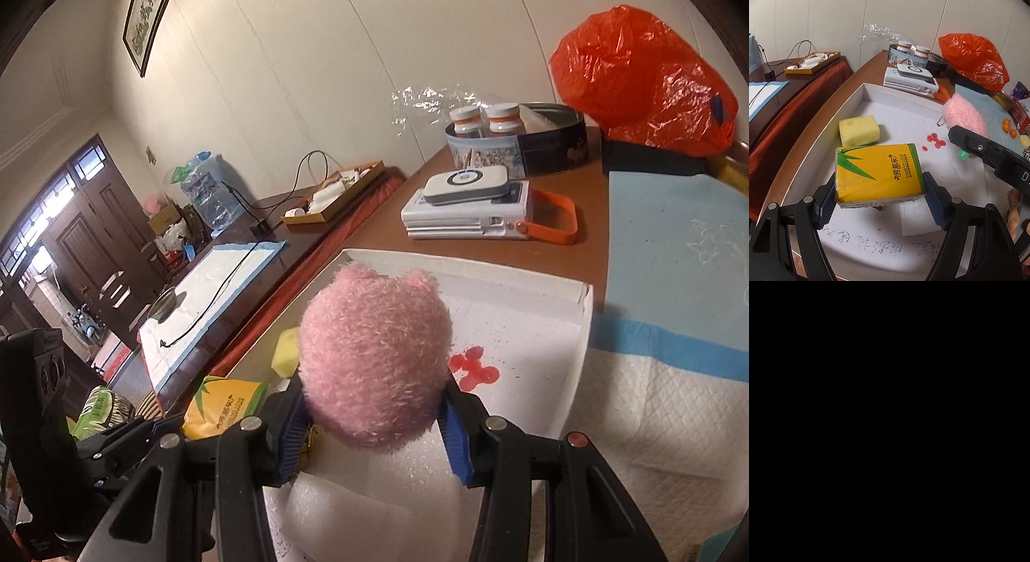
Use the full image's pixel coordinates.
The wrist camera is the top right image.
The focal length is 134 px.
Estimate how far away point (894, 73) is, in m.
0.314
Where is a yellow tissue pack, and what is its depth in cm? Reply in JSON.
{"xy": [879, 172], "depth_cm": 9.9}
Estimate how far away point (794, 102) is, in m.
0.392
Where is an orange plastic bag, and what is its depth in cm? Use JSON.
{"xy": [973, 58], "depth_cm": 33.4}
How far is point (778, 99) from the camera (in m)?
0.371
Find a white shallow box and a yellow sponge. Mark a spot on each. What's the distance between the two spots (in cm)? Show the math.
White shallow box: at (900, 92), depth ≈ 26.1 cm
Yellow sponge: at (859, 130), depth ≈ 19.3 cm
Offset across the image ≈ 11.1 cm
Depth offset = 26.1 - 19.3 = 6.8 cm
Distance = √(offset across the image² + depth offset²) = √(11.1² + 6.8²) = 13.0 cm
